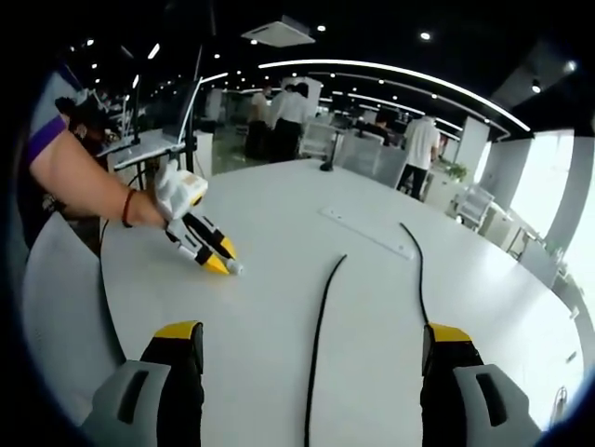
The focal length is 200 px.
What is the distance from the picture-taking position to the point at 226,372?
18.7cm

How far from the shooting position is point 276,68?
14.185 ft

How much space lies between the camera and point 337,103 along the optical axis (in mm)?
4952

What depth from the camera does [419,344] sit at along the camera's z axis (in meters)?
0.256

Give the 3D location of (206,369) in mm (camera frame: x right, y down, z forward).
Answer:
(-125, 174, 181)

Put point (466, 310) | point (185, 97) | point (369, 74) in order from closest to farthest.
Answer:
point (466, 310), point (185, 97), point (369, 74)

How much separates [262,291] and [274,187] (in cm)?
45.9

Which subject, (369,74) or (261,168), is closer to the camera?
(261,168)

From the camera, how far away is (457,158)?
437.7cm

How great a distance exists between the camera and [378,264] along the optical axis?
1.400 ft

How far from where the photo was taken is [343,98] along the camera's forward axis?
4842mm

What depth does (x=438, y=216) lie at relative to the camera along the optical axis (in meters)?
0.809

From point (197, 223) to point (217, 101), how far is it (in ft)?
19.550

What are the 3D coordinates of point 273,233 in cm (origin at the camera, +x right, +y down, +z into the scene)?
(-7.4, 0.4, 45.7)

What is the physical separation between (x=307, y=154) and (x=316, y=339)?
3029 mm

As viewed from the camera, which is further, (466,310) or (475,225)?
(475,225)

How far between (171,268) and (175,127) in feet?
1.837
